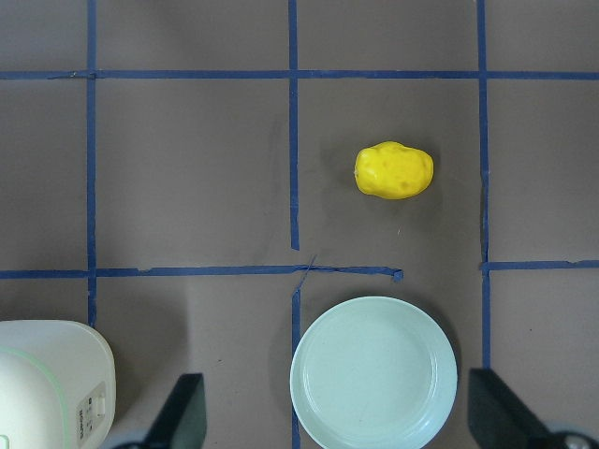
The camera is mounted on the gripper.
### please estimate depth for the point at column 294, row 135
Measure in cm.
53.1 cm

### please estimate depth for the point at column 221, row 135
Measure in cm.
52.7 cm

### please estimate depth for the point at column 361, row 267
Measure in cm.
53.4 cm

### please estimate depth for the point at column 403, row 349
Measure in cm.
53.0 cm

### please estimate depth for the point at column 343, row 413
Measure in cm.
52.8 cm

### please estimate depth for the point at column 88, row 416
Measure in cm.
41.9 cm

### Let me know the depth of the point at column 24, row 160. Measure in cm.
51.9 cm

